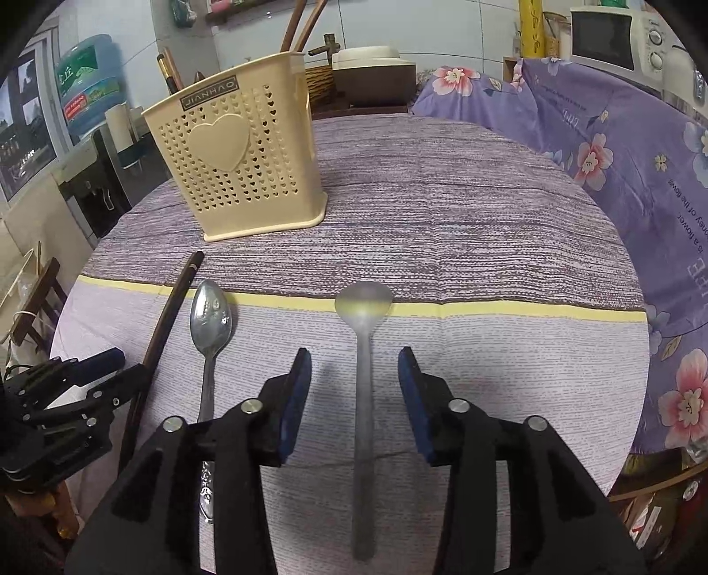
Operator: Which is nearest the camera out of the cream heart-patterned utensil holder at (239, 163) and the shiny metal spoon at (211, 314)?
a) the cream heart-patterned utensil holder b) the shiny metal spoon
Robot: b
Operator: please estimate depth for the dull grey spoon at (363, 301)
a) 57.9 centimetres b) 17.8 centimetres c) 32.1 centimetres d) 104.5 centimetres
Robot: b
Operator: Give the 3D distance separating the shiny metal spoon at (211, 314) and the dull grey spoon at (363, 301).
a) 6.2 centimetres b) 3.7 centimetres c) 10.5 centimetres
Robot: c
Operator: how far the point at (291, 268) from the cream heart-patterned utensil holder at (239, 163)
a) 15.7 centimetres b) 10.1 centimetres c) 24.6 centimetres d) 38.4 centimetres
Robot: b
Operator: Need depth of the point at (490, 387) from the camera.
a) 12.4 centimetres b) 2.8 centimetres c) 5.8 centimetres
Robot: a
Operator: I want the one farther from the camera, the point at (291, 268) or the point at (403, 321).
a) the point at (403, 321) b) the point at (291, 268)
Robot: b
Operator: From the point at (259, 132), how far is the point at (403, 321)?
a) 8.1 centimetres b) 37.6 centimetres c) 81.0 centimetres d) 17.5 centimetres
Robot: d
